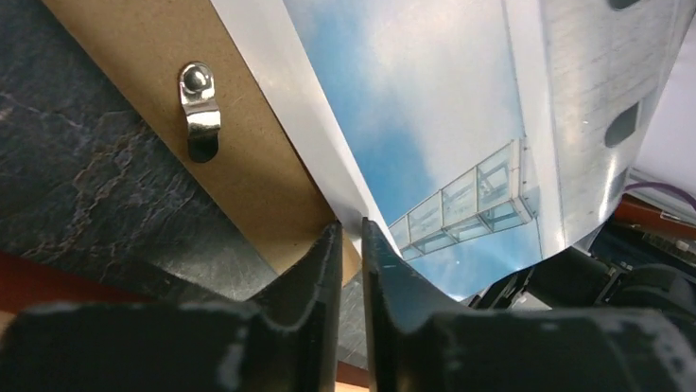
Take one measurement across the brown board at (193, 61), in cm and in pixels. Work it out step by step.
Real size ≈ 2.5 cm
Endpoints: (138, 111), (227, 33)
Size in the image = √((227 - 138)² + (111 - 33)²) = 118 px
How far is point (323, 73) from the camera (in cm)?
10.9
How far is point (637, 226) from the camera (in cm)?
73.5
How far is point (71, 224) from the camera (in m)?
0.09
